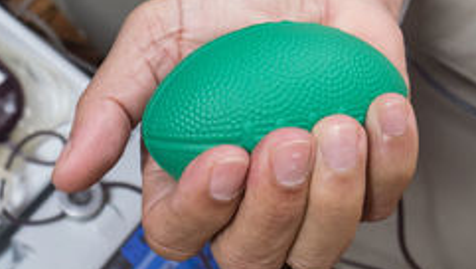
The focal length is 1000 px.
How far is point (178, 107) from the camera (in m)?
0.385
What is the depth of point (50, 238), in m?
0.545
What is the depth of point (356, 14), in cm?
43.5
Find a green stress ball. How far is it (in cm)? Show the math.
Position in the image: (261, 88)
Opposite edges: (143, 123), (382, 54)
Apparent size = √((382 − 143)² + (123 − 54)²) = 249 px
Physical size ≈ 9.4 cm
Distance from the camera = focal length × physical size / apparent size = 1000 × 9.4 / 249 = 37.8 cm
